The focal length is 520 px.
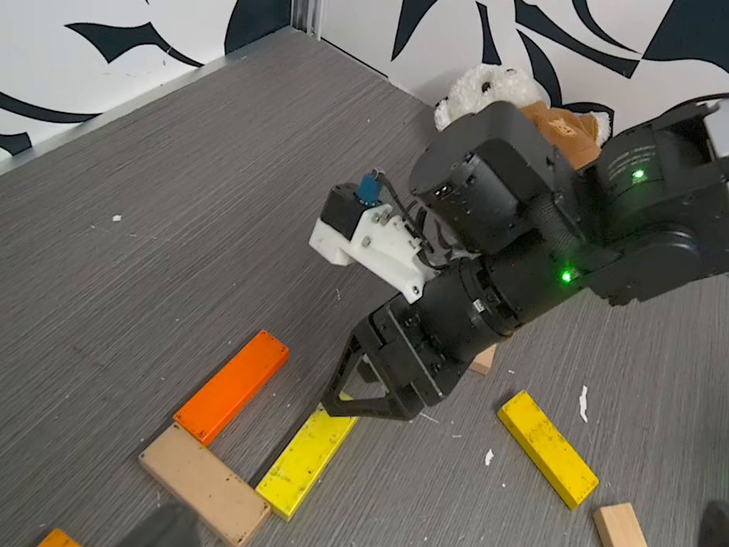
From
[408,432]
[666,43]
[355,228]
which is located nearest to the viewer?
[355,228]

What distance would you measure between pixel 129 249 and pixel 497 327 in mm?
350

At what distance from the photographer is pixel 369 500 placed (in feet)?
1.287

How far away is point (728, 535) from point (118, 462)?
388mm

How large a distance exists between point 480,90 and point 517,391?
1.176ft

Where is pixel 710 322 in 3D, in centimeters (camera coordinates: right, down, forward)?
(40.4, 5.4, 55.5)

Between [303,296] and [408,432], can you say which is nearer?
[408,432]

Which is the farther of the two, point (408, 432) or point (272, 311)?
point (272, 311)

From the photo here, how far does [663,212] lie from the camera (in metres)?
0.232

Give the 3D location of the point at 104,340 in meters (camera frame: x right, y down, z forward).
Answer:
(-0.198, 0.047, 0.441)

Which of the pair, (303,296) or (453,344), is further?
(303,296)

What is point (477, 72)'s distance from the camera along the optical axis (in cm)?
63.2

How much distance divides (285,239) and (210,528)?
0.835ft

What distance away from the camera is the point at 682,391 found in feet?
1.604

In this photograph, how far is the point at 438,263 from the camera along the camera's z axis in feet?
1.091

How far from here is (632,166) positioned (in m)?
0.246

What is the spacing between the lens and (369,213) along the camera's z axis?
0.344m

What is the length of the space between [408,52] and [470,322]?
58.0 cm

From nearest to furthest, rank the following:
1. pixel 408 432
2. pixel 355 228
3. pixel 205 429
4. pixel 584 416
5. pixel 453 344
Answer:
pixel 453 344 → pixel 355 228 → pixel 205 429 → pixel 408 432 → pixel 584 416

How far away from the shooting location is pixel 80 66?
581 millimetres

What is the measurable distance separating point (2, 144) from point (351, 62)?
42.8 centimetres

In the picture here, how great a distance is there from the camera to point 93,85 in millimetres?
603

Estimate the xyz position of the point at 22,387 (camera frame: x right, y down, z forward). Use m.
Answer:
(-0.238, 0.074, 0.411)
